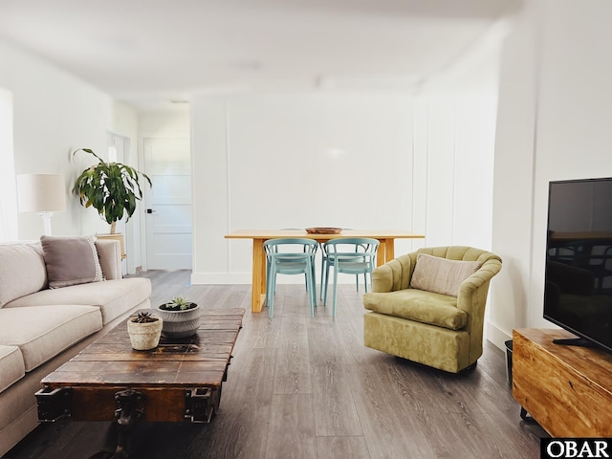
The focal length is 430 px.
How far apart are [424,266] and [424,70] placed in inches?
98.0

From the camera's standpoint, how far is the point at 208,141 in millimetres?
5953

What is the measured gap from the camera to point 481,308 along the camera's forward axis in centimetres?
286

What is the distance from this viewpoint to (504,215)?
3.34 metres

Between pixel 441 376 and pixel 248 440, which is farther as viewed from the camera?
pixel 441 376

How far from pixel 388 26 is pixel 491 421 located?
3.01m

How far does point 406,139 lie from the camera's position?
5.97 meters

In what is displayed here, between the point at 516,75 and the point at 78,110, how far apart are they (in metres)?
4.77

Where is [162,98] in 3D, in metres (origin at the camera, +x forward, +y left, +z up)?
(5.97, 2.00, 1.82)

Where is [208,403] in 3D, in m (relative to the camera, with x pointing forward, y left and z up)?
(1.70, 0.38, -0.68)

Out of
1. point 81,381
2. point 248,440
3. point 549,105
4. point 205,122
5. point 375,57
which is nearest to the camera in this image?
point 81,381

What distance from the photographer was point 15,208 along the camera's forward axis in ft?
13.4

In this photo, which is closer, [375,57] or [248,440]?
[248,440]

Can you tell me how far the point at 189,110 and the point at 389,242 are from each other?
3511 millimetres

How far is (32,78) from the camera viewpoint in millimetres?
4320

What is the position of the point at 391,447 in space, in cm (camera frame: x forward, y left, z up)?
(199, -40, -100)

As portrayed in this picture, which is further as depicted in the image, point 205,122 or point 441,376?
point 205,122

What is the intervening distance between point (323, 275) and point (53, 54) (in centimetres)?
386

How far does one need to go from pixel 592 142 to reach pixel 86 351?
2773 mm

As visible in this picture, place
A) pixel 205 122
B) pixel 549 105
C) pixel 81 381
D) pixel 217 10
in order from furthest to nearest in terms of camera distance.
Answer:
pixel 205 122
pixel 217 10
pixel 549 105
pixel 81 381

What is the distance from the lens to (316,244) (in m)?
4.36

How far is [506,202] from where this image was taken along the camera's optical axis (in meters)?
3.31

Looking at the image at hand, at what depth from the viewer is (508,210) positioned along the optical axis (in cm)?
328
